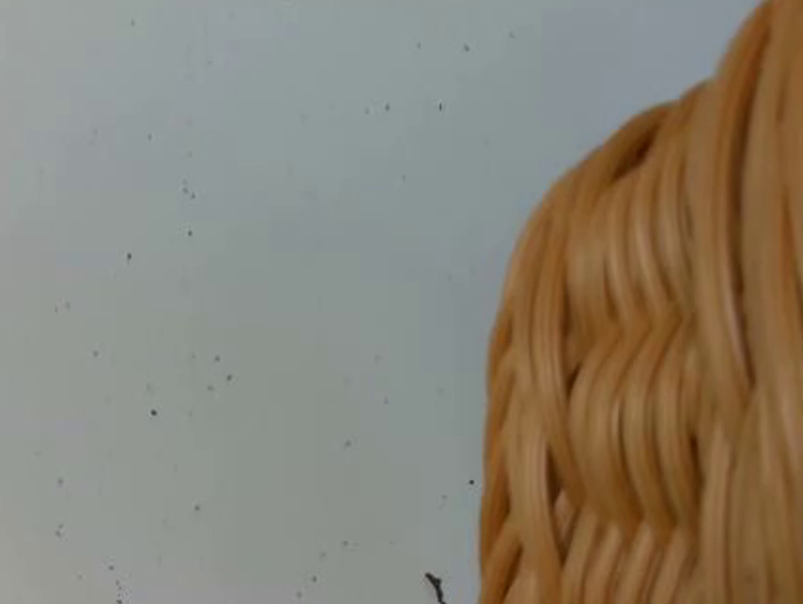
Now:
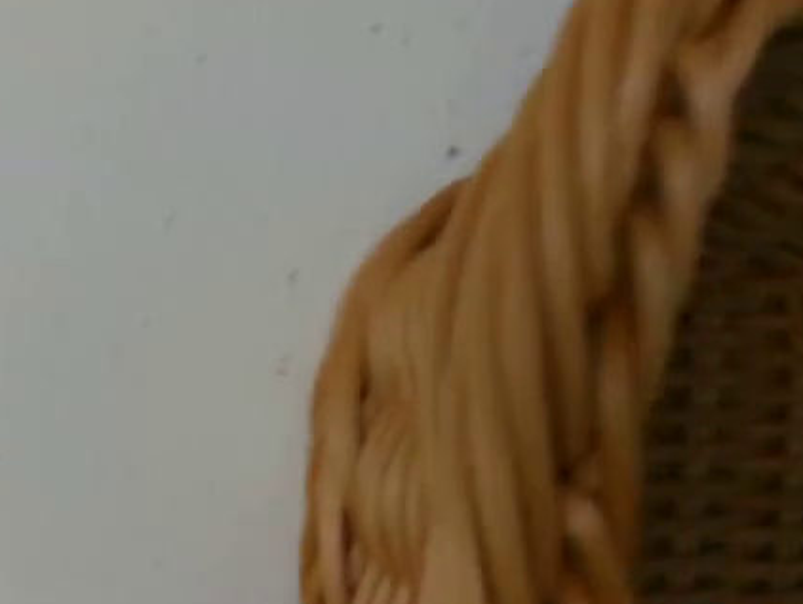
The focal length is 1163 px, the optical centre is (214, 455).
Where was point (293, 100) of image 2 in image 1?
[57, 380]
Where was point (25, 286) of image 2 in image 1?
out of view
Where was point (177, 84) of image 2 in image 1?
out of view
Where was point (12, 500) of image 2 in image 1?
out of view
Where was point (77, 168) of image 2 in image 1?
out of view
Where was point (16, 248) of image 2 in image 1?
out of view
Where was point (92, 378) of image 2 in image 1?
out of view
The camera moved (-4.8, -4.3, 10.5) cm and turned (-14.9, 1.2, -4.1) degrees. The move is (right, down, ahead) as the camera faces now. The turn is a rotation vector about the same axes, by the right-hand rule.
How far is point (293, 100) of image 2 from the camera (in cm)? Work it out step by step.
In image 1: (57, 380)
Lens distortion: small
With the camera's turn undone = (57, 380) rotated by (14.9, -1.2, 4.1) degrees = (40, 50)
Parallax in x = 40 - 293 = -253 px
Pixels from centre = 40 - 214 = -174 px
Depth = (focal length * move right - pixels from centre * move ahead) / parallax = (1163 * (-4.8) - (-174) * 10.5) / (-253) = (-5582.4 - (-1827)) / (-253) = -3755.4 / (-253) = 14.8 cm
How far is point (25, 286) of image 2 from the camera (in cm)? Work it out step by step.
In image 1: out of view, so can't triangulate
Depth by eye ≈ 14.1 cm
